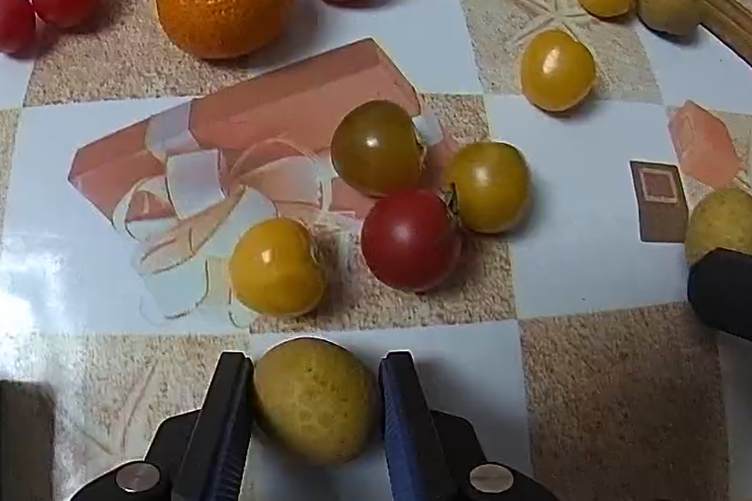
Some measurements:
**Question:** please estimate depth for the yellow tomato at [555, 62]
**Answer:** approximately 14 centimeters

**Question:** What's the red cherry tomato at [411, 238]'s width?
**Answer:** approximately 2 centimeters

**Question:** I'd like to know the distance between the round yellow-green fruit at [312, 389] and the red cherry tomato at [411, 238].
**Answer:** approximately 4 centimeters

